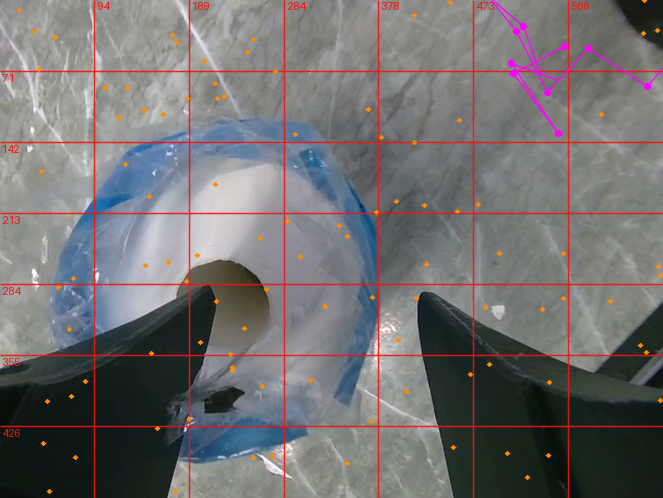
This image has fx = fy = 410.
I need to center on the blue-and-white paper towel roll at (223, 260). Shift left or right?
Left.
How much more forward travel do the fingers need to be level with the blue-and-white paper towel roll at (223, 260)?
Approx. 0.007 m.
